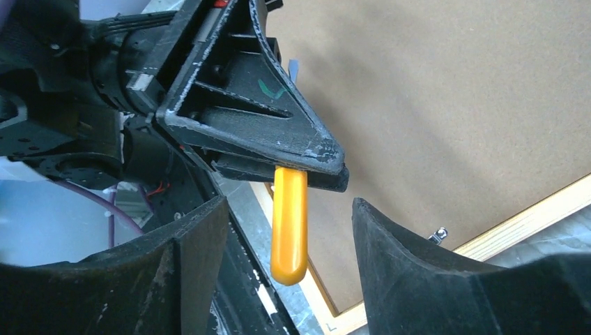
Which one is farther, camera-wise: the board at pixel (432, 105) or point (274, 227)? Use a full sentence.
Of the board at pixel (432, 105) and point (274, 227), the more remote from the camera is the board at pixel (432, 105).
Which one is farther, camera-wise: point (541, 38) or point (288, 242)? Use a full sentence.
Of point (541, 38) and point (288, 242), the more remote from the camera is point (541, 38).
Which one is farther, camera-wise: the orange handle at pixel (289, 231) or point (546, 260)? Use a full sentence.
Of the orange handle at pixel (289, 231) and point (546, 260), the more remote from the camera is the orange handle at pixel (289, 231).
Which one is farther, camera-wise: point (121, 299) or point (65, 84)? Use a full sentence.
Of point (121, 299) and point (65, 84), the more remote from the camera is point (65, 84).
Estimate how far from the lens point (511, 211) is. No need to be exact. Tell me briefly.
The camera's distance to point (511, 211) comes out to 9 in.
